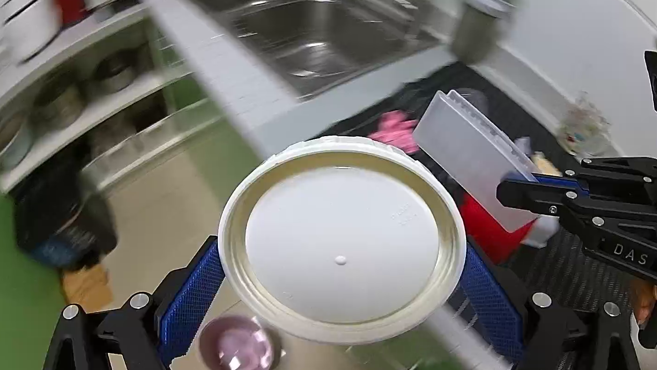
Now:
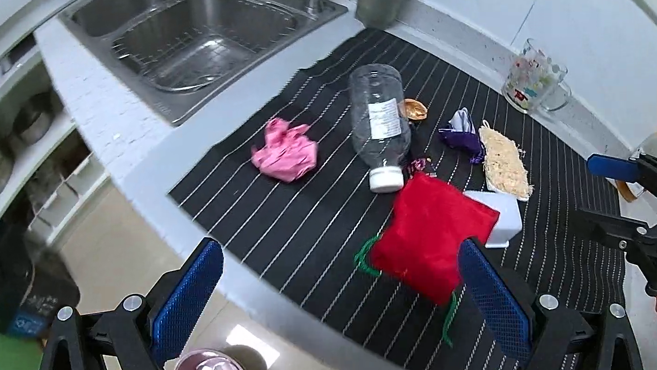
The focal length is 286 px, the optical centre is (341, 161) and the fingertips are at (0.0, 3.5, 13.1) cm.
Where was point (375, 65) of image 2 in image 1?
[467, 89]
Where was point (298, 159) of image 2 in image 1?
[408, 142]
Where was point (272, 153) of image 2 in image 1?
[387, 135]
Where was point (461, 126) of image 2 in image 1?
[521, 151]
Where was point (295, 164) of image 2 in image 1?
[406, 145]
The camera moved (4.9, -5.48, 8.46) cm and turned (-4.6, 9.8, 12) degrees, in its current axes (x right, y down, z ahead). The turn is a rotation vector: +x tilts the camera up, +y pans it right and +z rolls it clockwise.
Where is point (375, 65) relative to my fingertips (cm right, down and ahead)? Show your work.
Match in image 1: (467, 89)
Lens distortion: too large to triangulate
Depth ≈ 28.2 cm
Right of the camera ≈ 3.6 cm
Down from the camera ≈ -10.0 cm
From the fingertips = (right, down, depth) − fingertips = (3.6, -10.0, 28.2) − (0.0, 3.5, 13.1) = (3.6, -13.5, 15.1) cm
If I closed now, would that point be between the fingertips? no
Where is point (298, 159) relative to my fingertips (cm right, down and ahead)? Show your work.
Match in image 1: (408, 142)
Lens distortion: small
With the camera's turn undone = (408, 142) rotated by (4.6, -9.8, -12) degrees = (351, 111)
Parallax in x = 351 − 298 = 53 px
Pixels from centre = 351 − 341 = 10 px
Depth = (focal length × move right − pixels from centre × move ahead) ÷ parallax = (286 × 4.9 − 10 × 8.46) ÷ 53 = (1401.4 − 84.6) ÷ 53 = 1316.8 ÷ 53 = 24.8 cm
Right of the camera = (x − centre x) × depth ÷ focal length = (298 − 341) × 24.8 ÷ 286 = -3.7 cm
Down from the camera = (y − centre y) × depth ÷ focal length = (159 − 161) × 24.8 ÷ 286 = -0.2 cm
From the fingertips = (right, down, depth) − fingertips = (-3.7, -0.2, 24.8) − (0.0, 3.5, 13.1) = (-3.7, -3.7, 11.7) cm
If I closed now, would that point be between the fingertips? no
